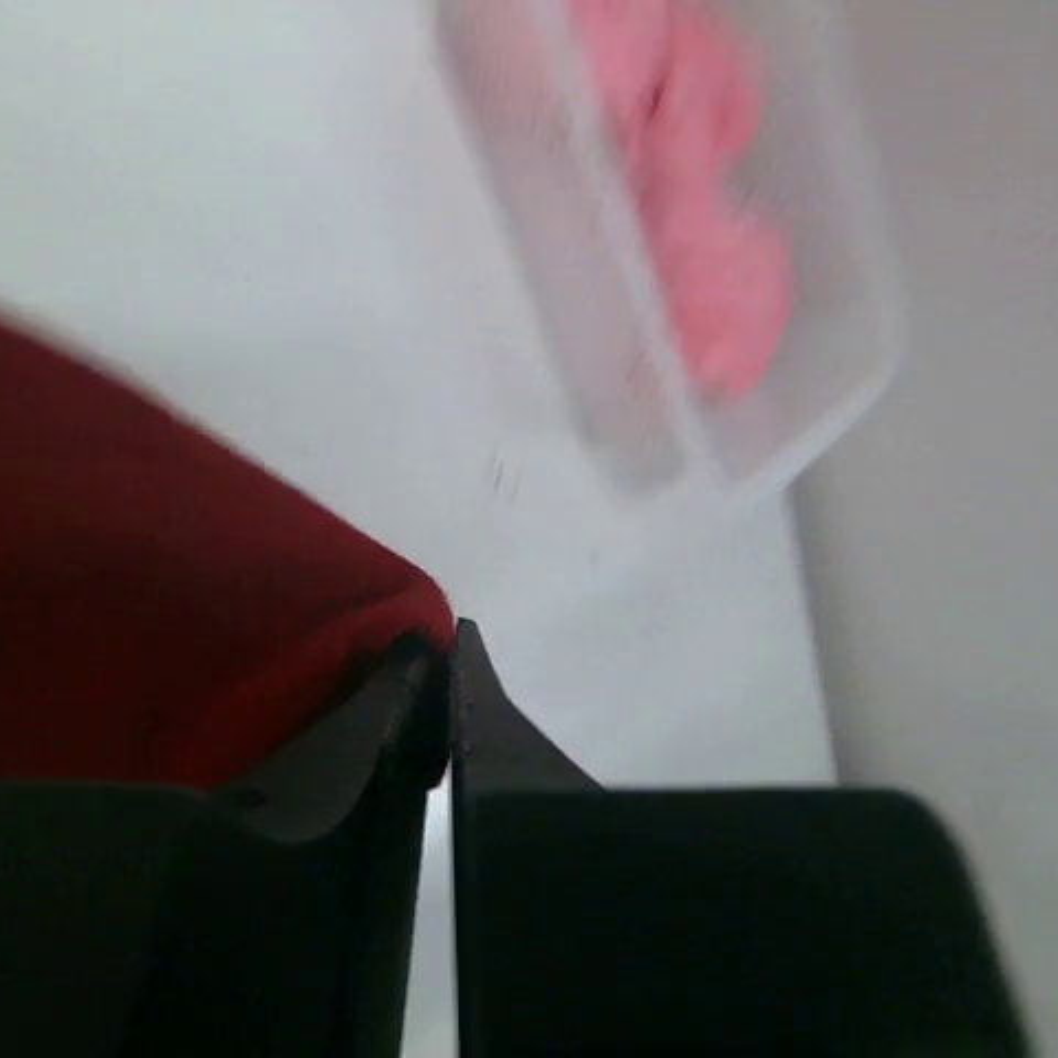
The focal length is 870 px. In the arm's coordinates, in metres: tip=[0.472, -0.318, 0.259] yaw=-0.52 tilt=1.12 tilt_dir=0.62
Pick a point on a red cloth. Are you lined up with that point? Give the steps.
Red cloth: at (31, 578)
Spot straight below the gripper: (296, 625)
Gap right in the image ≈ -0.040 m
Gap up in the image ≈ 0.009 m
Image right, in the arm's axes = (cos(yaw), sin(yaw)) = (cos(-0.52), sin(-0.52)) = (0.868, -0.497)
Image up, in the arm's axes = (-sin(yaw), cos(yaw)) = (0.497, 0.868)
Move = gap right × image right + gap up × image up = -0.040 × (0.868, -0.497) + 0.009 × (0.497, 0.868) = (-0.030, 0.028) m
New position = tip + move = (0.472, -0.318) + (-0.030, 0.028) = (0.442, -0.290) m
Length of the move = √((-0.030)² + 0.028²) = 0.041 m
Lined up (within 0.02 m)? 0.041 ≥ 0.02, so no
